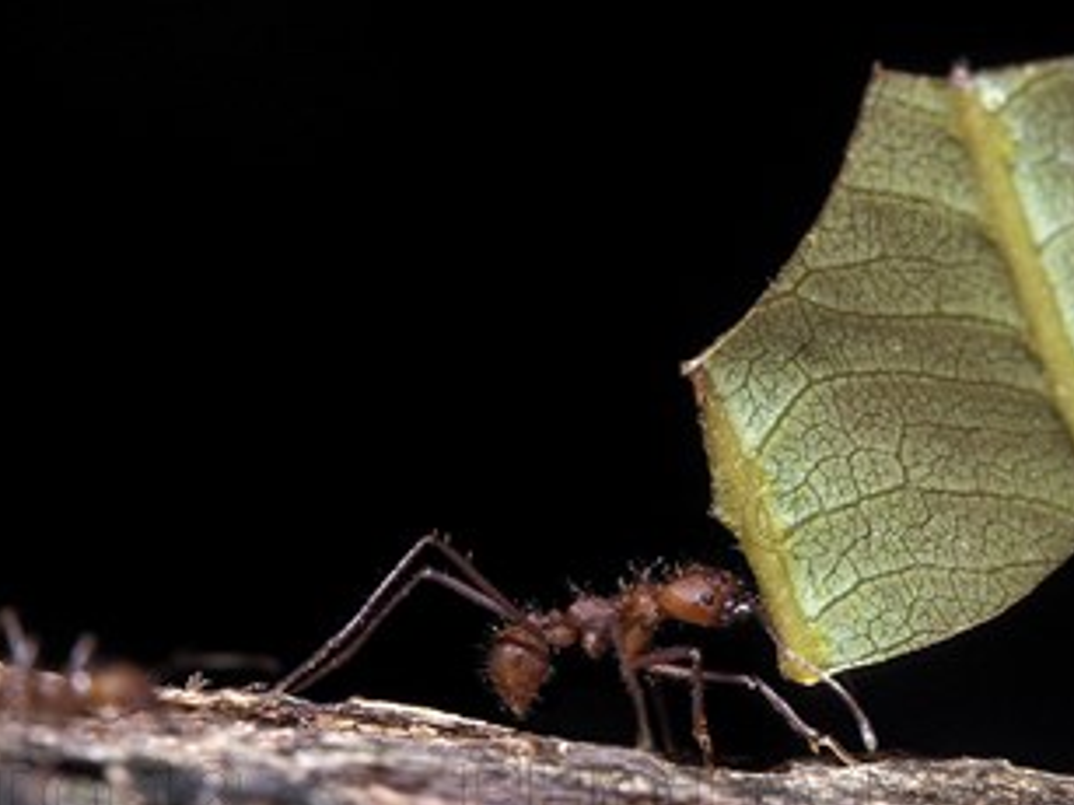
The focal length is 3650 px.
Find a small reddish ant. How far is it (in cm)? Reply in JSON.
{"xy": [585, 631], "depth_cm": 9.1}
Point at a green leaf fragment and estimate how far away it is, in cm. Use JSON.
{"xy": [960, 362], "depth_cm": 8.3}
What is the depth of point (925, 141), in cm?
8.0
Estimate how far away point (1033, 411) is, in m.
0.08
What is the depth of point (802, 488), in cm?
8.3
